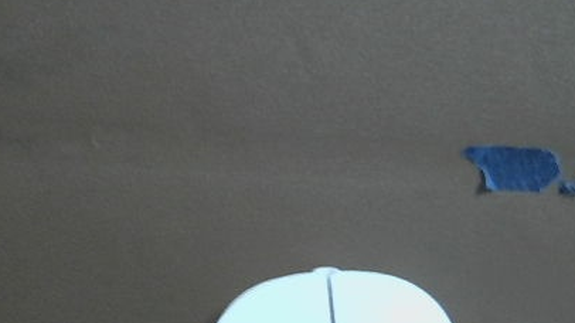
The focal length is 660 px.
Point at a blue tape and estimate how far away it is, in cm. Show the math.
Pixel: (516, 169)
Endpoints: (477, 167), (559, 170)
Size in pixels = √((559 - 477)² + (170 - 167)²) = 82 px
True size ≈ 1.9 cm
Distance = focal length × true size / size in pixels = 660 × 1.9 / 82 = 15.3 cm
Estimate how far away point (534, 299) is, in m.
0.15
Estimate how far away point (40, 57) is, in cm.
13.9
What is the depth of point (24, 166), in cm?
14.1
